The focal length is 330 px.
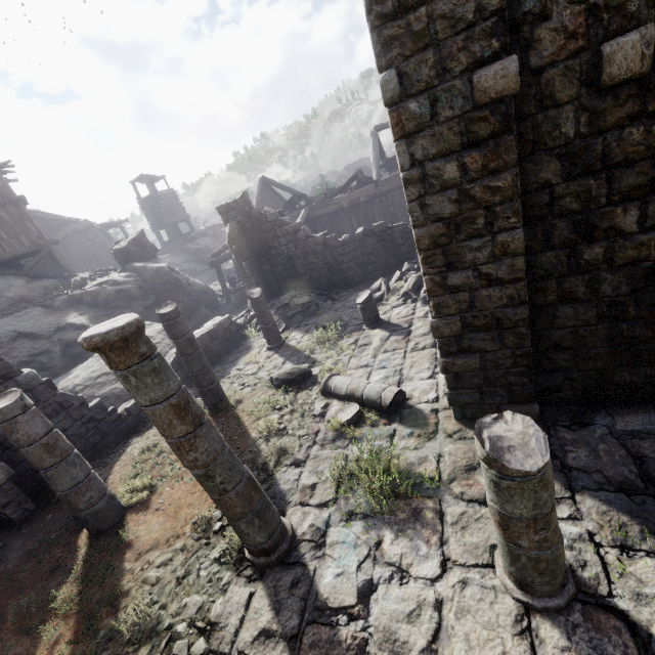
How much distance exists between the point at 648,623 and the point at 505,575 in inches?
46.0

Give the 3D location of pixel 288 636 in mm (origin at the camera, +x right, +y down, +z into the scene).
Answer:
(-467, 3660, 3885)

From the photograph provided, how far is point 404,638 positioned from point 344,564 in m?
1.08

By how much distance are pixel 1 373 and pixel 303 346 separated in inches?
300

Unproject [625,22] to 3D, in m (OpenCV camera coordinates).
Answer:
(2.97, -3.04, 3.26)

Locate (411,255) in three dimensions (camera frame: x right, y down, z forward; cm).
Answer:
(376, -321, 1457)

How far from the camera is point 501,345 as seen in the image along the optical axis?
16.2ft

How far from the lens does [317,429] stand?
7109 mm

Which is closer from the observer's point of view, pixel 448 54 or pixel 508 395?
pixel 448 54

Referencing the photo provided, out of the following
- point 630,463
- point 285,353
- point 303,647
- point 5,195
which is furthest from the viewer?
point 5,195

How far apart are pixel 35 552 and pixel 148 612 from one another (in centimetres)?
324

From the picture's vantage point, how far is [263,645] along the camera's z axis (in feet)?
12.7

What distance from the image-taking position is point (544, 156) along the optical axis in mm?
3920

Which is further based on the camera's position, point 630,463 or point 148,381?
point 630,463

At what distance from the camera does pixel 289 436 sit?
7141 millimetres

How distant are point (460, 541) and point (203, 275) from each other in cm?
3603

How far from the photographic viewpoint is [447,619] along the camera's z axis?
3.53 m

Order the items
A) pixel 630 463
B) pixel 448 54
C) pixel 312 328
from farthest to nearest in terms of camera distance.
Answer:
pixel 312 328 → pixel 630 463 → pixel 448 54

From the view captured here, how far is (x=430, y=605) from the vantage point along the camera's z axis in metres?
3.69

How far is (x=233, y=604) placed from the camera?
14.5 feet

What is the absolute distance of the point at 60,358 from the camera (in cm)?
1478

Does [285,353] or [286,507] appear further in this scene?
[285,353]

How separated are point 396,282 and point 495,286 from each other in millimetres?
8320
